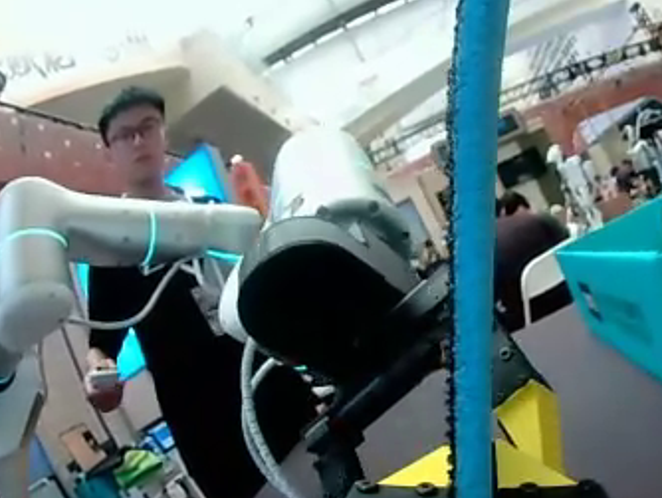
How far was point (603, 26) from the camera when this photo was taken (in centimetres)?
570.3

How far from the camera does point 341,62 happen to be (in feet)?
24.30

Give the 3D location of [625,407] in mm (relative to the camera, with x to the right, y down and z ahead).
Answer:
(265, 150, 296)

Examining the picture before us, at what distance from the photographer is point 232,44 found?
642.8cm

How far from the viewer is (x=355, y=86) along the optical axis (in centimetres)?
749.1

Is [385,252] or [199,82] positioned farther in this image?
[199,82]

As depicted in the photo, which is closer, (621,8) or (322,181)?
(322,181)

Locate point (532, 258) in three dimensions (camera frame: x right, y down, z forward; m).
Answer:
(0.942, 0.039, 1.804)

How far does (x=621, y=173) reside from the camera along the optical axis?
420.4cm

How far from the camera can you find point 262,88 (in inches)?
272.46

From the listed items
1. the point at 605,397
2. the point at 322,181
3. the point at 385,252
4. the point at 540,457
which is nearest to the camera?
the point at 540,457

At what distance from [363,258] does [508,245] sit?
1845 millimetres

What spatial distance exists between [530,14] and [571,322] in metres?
7.70

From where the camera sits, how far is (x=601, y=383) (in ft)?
1.21

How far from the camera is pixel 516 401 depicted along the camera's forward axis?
0.14 meters

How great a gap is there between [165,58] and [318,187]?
6.67 m

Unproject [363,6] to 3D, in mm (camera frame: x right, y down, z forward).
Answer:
(231, -4306, 6636)

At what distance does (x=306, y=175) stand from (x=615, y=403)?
356 millimetres

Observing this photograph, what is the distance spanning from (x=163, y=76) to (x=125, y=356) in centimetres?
520.0

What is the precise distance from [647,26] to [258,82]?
22.176ft

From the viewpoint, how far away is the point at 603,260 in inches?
13.27

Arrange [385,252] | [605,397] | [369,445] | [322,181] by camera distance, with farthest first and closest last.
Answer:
[369,445] → [605,397] → [322,181] → [385,252]

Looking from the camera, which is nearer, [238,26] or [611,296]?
[611,296]
